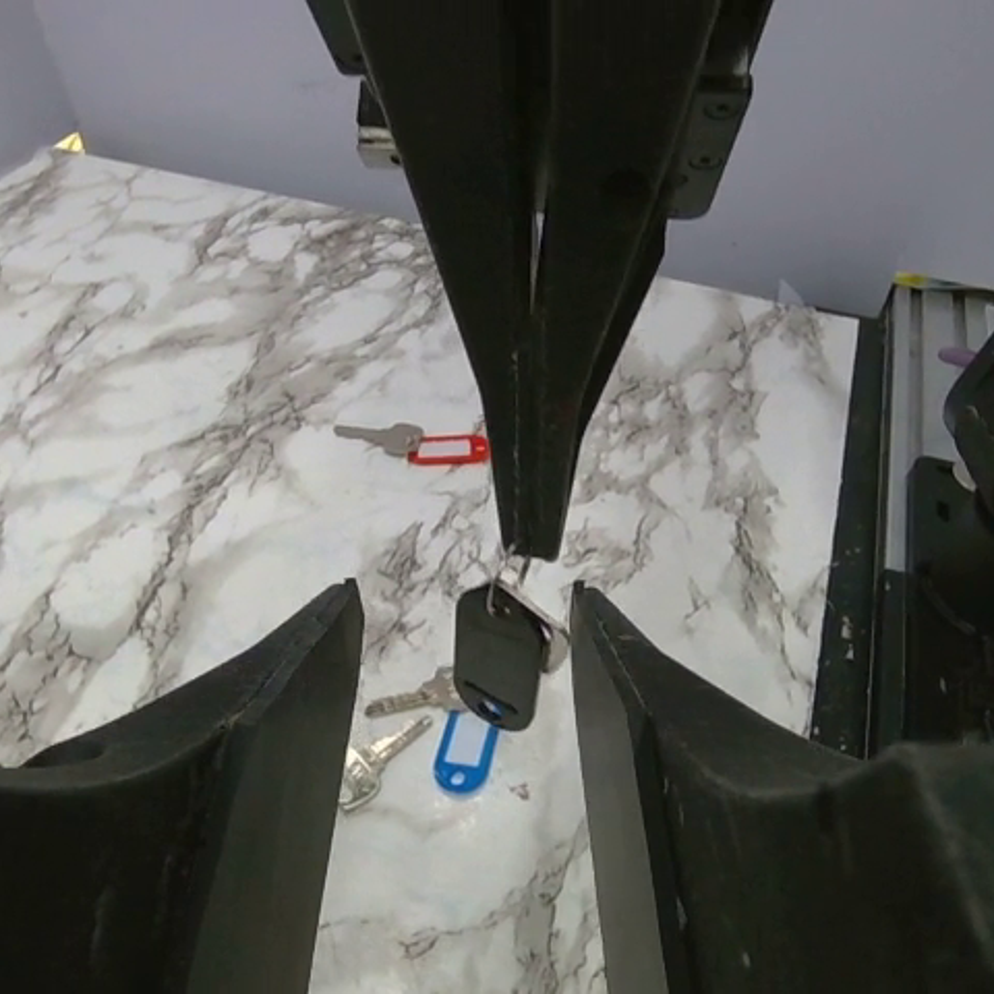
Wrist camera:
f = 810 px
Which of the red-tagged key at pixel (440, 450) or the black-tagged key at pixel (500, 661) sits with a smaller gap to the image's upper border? the red-tagged key
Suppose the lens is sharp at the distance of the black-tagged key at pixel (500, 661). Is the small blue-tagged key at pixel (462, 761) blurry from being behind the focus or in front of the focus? behind the focus
